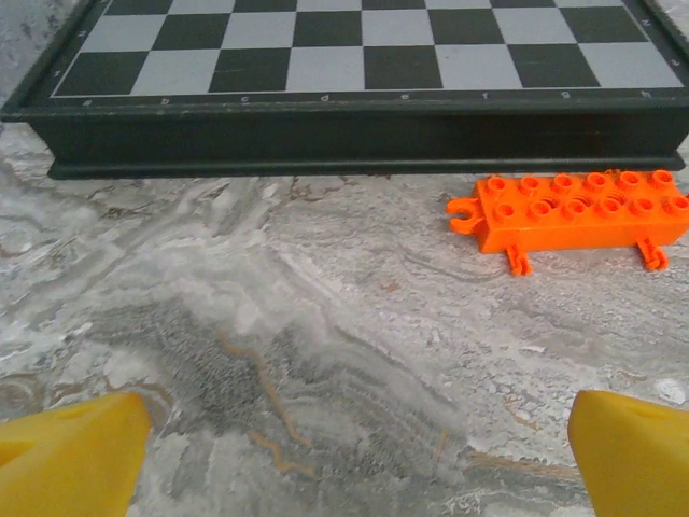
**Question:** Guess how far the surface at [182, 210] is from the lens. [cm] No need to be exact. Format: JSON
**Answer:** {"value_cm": 22}

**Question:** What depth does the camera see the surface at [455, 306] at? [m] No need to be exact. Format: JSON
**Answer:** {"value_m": 0.19}

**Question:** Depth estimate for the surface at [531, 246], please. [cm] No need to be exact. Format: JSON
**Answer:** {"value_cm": 20}

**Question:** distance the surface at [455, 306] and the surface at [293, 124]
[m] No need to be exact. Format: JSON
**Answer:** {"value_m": 0.12}

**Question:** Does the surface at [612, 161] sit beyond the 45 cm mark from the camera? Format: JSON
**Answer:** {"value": false}

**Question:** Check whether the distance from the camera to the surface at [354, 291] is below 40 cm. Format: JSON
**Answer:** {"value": true}

